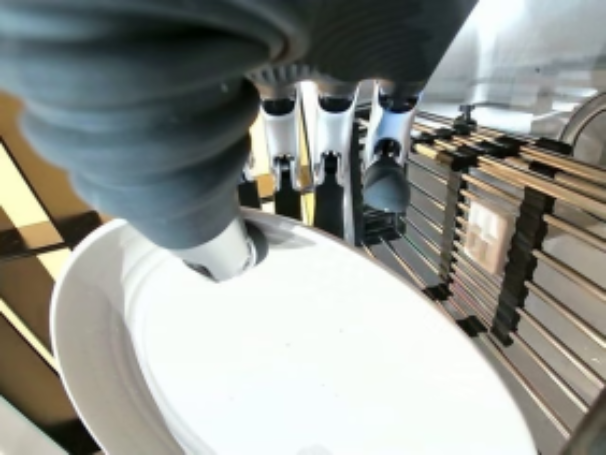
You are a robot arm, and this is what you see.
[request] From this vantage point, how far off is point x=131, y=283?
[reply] roughly 5.7 inches
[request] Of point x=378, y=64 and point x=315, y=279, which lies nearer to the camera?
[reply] point x=378, y=64
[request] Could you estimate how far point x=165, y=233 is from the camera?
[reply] roughly 2.6 inches
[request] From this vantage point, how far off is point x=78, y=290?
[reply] roughly 5.3 inches
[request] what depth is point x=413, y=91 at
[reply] roughly 4.3 inches
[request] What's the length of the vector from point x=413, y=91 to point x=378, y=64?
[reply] roughly 1.6 inches
